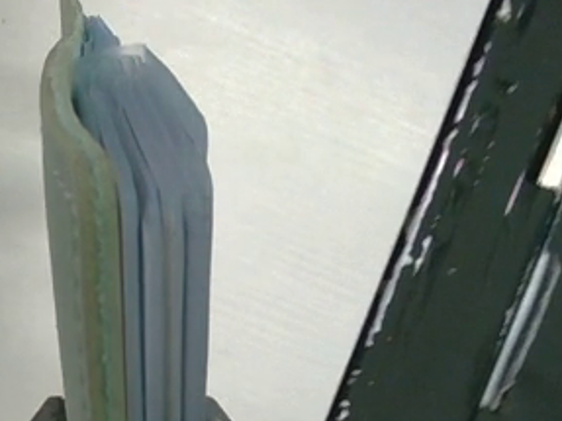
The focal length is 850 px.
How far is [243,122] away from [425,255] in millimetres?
96

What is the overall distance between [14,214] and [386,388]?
0.17 m

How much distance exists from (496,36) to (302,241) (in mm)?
117

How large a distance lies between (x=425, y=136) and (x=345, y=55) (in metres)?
0.05

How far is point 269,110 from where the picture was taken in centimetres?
33.8

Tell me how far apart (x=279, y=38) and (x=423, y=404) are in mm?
163

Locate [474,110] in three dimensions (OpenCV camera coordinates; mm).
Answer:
(77, -40, 372)

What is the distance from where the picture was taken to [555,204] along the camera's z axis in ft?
1.27

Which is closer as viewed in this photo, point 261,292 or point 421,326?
point 261,292

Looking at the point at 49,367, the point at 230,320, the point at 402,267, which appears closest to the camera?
the point at 49,367

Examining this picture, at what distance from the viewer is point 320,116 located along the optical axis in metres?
0.35

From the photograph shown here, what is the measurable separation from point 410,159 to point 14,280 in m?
0.17

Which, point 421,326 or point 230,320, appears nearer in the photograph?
point 230,320

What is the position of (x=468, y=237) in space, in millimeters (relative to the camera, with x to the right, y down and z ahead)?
(77, 13, 373)

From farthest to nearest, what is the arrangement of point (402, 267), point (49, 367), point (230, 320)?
1. point (402, 267)
2. point (230, 320)
3. point (49, 367)

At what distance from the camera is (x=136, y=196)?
0.08m

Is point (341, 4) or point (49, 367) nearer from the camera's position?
point (49, 367)

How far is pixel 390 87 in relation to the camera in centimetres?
35.7

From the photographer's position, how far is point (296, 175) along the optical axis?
0.34 metres

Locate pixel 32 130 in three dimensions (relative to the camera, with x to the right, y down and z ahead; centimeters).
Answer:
(-9.1, -2.9, 30.4)

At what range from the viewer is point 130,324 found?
0.283 feet

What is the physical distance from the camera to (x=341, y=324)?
353 mm

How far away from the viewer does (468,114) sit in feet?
1.22
